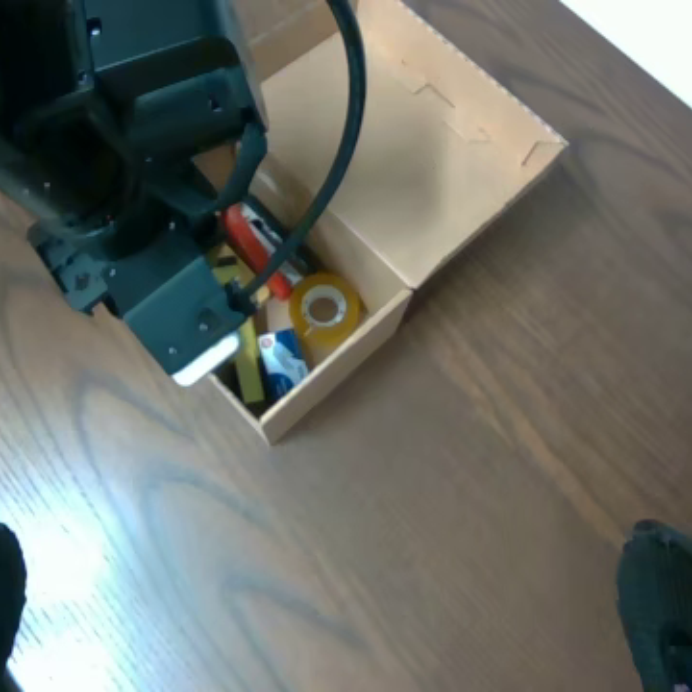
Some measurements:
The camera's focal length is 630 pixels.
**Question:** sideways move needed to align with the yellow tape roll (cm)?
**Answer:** right 0.7 cm

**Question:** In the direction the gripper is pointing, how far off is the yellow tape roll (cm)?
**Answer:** ~39.6 cm

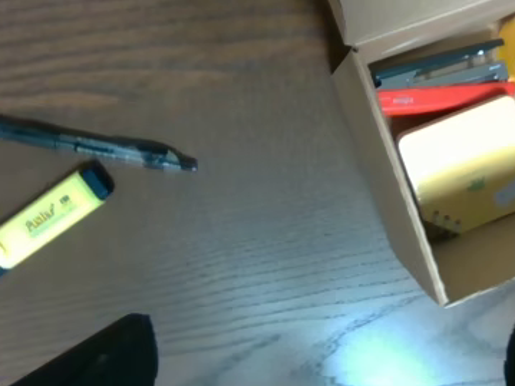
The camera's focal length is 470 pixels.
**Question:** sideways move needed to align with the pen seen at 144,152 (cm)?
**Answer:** left 11.8 cm

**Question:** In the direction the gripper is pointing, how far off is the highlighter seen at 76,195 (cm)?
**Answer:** ~18.5 cm

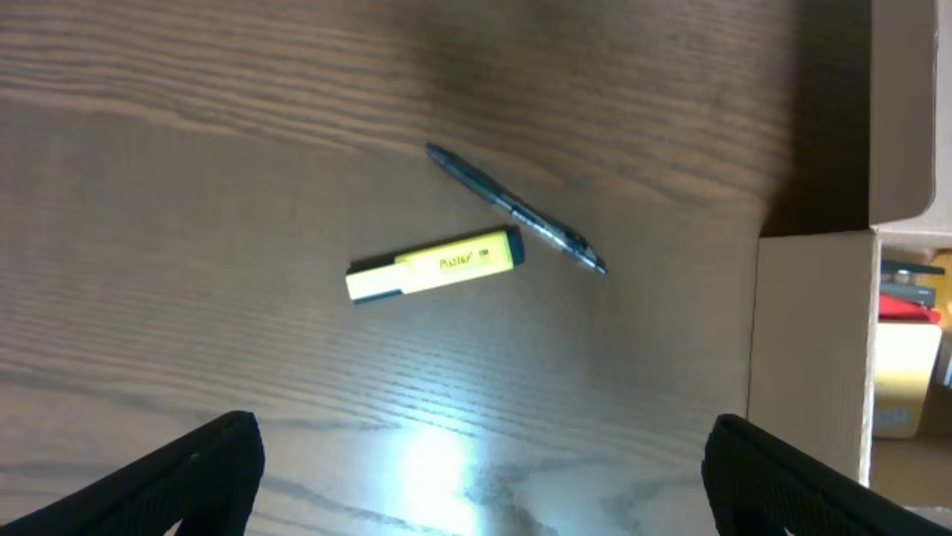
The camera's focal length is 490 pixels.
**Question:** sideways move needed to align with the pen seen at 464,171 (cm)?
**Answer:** left 0.9 cm

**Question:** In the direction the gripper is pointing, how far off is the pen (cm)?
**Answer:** ~24.3 cm

